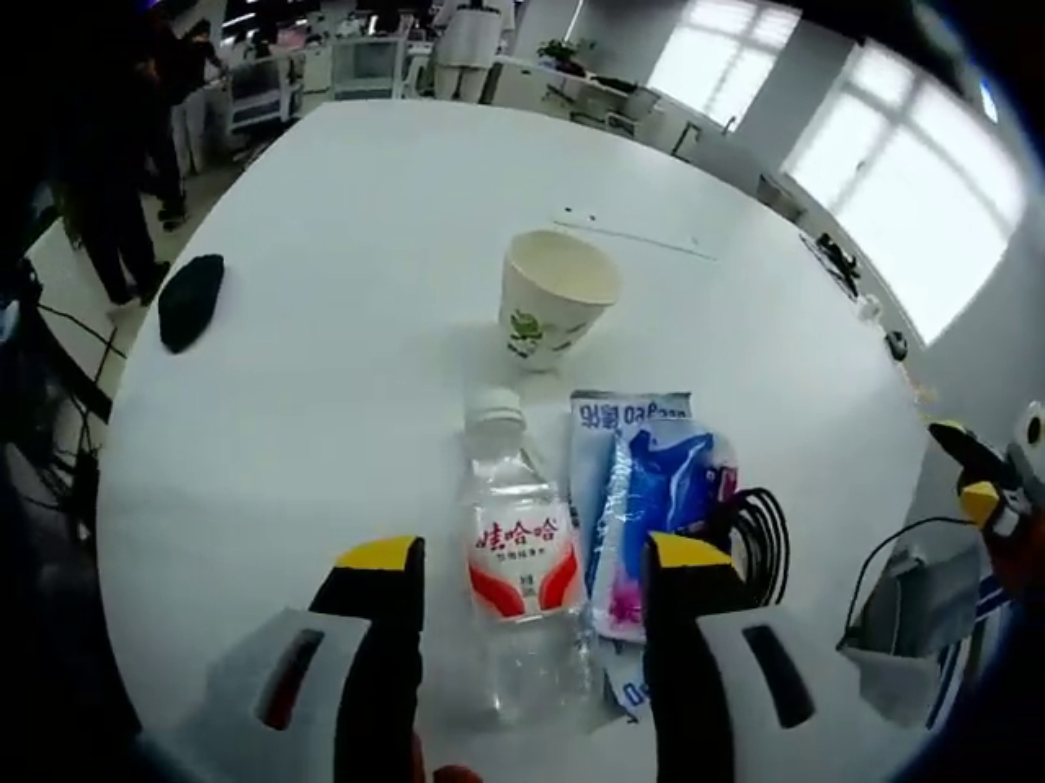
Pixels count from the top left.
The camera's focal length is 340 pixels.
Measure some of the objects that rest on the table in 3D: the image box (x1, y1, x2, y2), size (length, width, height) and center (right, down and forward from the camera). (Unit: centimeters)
white paper cup: [500, 230, 620, 372]; [6.9, 6.1, 7.9]; [1.6, -5.4, 22.7] cm

